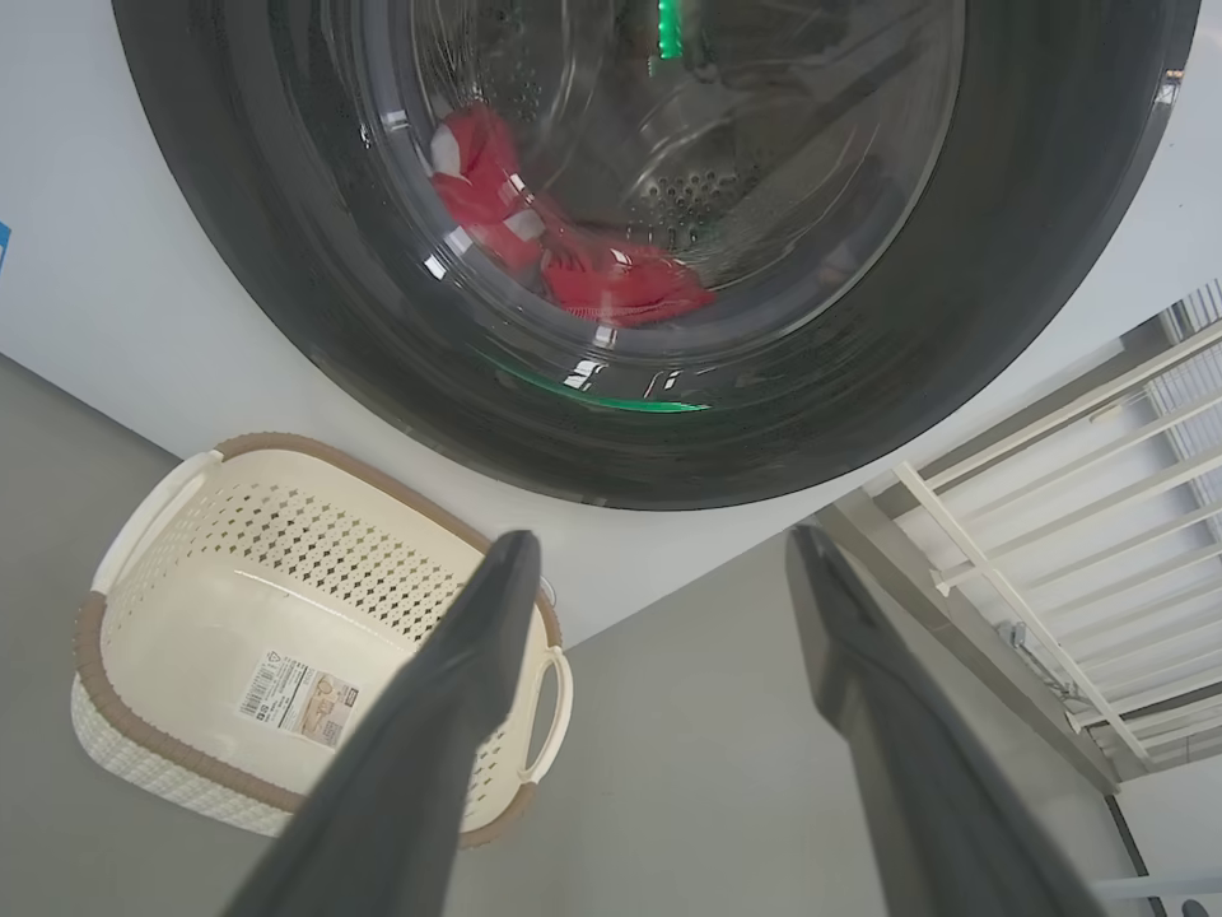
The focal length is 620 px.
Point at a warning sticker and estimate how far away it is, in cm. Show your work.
Location: (301, 698)
Endpoints: (286, 731), (313, 666)
Size in the image = √((313 - 286)² + (731 - 666)²) = 70 px
Actual size ≈ 5.2 cm
Distance = focal length × actual size / size in the image = 620 × 5.2 / 70 = 46.1 cm
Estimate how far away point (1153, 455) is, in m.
1.481
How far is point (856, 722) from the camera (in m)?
0.076
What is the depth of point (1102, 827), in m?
2.023
